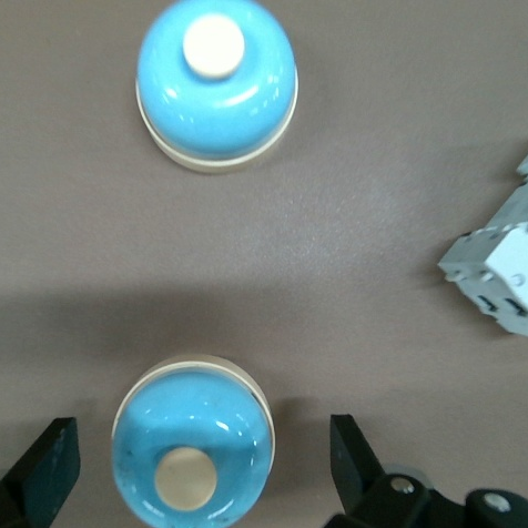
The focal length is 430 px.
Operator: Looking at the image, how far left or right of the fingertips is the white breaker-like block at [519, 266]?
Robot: About 4.2 in to the right, I think.
